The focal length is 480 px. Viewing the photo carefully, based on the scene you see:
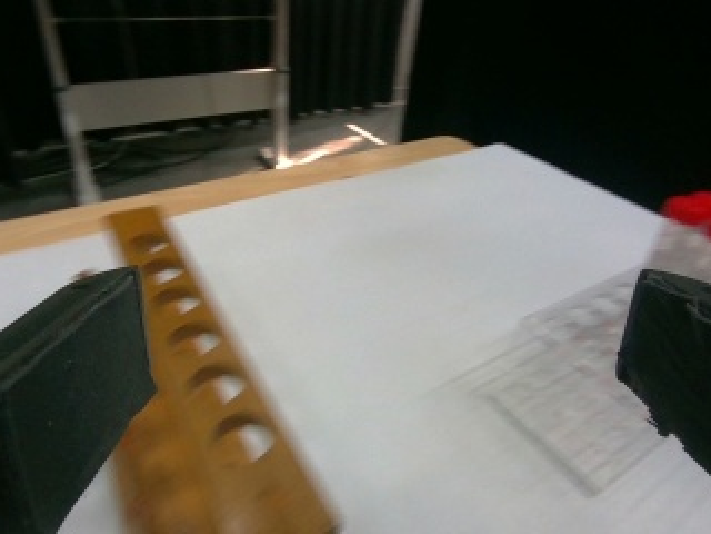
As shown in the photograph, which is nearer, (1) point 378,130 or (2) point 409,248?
(2) point 409,248

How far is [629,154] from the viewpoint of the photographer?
1.13m

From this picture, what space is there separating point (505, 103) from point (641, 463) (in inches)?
52.82

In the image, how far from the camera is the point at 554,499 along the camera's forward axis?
10.53 inches

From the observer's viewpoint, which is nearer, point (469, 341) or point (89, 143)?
point (469, 341)

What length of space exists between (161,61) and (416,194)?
5.800 feet

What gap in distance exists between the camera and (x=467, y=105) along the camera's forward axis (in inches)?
62.69

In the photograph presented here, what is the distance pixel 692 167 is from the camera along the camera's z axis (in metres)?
1.02

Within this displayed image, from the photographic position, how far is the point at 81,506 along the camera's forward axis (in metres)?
0.24

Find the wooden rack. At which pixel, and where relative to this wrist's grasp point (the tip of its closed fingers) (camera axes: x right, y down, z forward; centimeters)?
[201,377], offset (-7.1, 3.9, 8.9)

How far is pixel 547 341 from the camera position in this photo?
0.37m

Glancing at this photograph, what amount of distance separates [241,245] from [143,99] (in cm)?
145.7

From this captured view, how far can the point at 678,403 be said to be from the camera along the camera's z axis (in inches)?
3.01

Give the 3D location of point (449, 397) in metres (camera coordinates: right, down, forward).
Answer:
(0.062, 0.085, 0.319)

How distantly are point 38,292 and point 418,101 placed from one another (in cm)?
145.8

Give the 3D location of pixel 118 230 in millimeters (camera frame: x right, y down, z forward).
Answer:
(-145, -22, 289)

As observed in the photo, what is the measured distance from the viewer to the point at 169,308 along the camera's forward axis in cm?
24.1

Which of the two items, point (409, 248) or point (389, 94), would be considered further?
point (389, 94)
